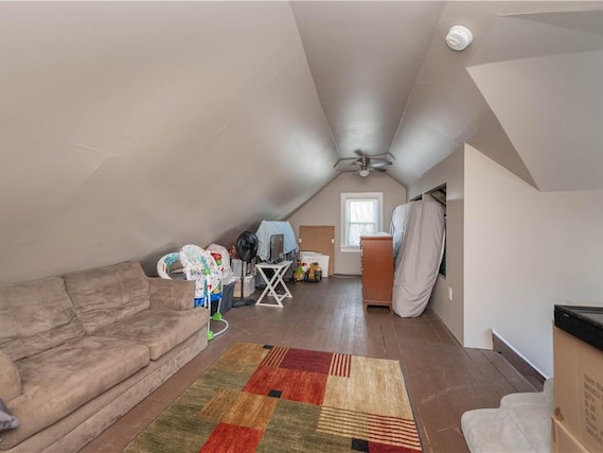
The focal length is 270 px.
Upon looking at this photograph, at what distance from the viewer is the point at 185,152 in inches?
87.6

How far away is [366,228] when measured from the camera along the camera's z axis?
696 centimetres

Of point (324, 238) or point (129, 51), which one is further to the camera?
point (324, 238)

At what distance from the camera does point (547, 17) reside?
1.46 m

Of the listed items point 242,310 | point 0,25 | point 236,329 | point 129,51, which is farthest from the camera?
point 242,310

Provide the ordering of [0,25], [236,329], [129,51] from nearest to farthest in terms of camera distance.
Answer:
1. [0,25]
2. [129,51]
3. [236,329]

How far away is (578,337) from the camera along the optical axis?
48.5 inches

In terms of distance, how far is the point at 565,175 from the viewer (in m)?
2.41

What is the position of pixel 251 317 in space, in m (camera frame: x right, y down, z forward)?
(-0.71, 1.27, 3.74)

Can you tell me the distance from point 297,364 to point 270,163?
239 centimetres

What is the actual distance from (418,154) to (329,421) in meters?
3.66

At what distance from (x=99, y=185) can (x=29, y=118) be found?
2.27 ft

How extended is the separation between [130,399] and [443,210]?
394 centimetres

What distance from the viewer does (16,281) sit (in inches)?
77.9

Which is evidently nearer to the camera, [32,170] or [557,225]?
[32,170]

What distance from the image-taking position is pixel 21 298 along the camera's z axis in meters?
1.83

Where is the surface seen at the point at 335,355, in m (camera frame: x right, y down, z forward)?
(0.32, 1.27, 2.68)

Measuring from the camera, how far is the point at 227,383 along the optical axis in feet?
7.04

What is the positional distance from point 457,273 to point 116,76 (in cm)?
344

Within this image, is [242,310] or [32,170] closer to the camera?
[32,170]

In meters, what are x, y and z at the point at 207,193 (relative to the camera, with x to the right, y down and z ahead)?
(-1.09, -0.37, 3.03)

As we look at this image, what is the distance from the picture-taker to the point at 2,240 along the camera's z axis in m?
1.66

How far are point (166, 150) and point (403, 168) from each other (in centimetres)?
441
